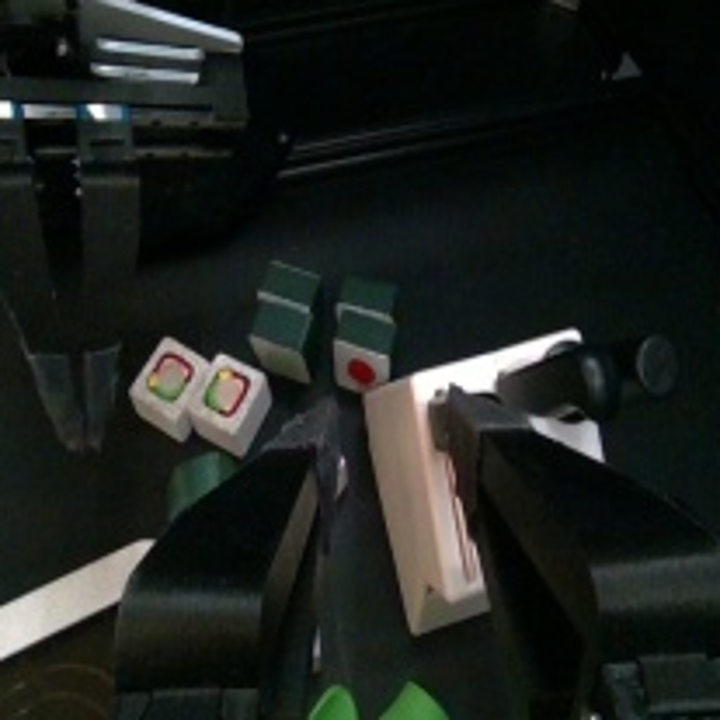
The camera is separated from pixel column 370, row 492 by 12.7in.
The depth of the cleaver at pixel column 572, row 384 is 6.1in.
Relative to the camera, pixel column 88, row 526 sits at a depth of 12.3in.
